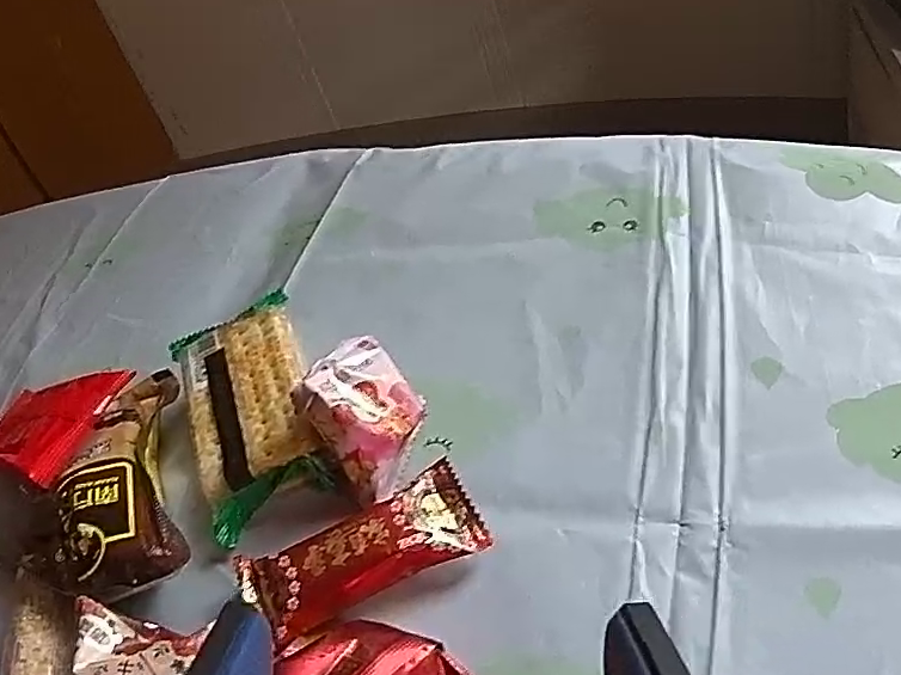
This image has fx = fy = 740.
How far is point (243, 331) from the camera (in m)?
0.30
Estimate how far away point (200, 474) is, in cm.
28.4
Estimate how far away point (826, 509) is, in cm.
20.6
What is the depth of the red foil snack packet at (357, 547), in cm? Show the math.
Actual span: about 2.5 cm
Opposite edges: (344, 520), (379, 592)
Span in pixels = sqrt((379 - 344)^2 + (592 - 520)^2) = 80 px
Depth = focal length * actual span / span in pixels = 740 * 2.5 / 80 = 23.1 cm
